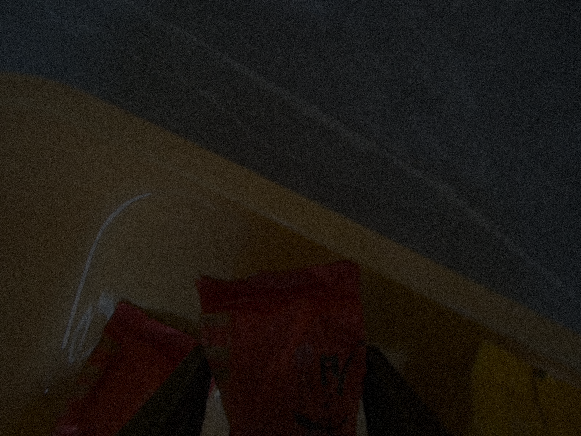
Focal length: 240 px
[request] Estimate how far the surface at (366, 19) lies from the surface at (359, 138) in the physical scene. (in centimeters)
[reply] I'd say 4.6 cm.
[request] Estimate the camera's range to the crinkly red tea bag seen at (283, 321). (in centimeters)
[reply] About 7.2 cm.
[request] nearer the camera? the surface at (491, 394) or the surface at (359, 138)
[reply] That's the surface at (491, 394).
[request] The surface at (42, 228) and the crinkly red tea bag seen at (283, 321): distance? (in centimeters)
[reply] It comes to 9.1 cm.
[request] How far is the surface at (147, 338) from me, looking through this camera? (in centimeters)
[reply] 10.3 cm or so.
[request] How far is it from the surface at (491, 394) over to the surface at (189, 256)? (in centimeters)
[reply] It's about 11.6 cm.
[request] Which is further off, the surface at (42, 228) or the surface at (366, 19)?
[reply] The farther one is the surface at (366, 19).
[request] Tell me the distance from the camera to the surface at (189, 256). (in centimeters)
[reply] It's roughly 10.6 cm from the lens.
